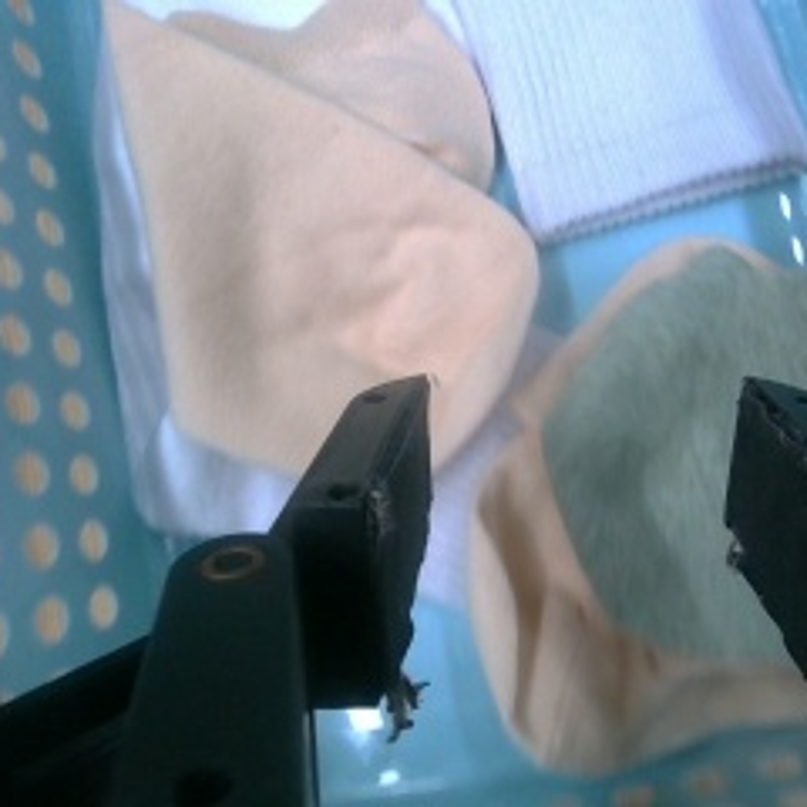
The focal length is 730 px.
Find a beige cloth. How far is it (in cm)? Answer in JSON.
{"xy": [344, 267], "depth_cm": 16.7}
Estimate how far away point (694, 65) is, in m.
0.18
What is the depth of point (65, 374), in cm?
16.5
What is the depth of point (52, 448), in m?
0.16
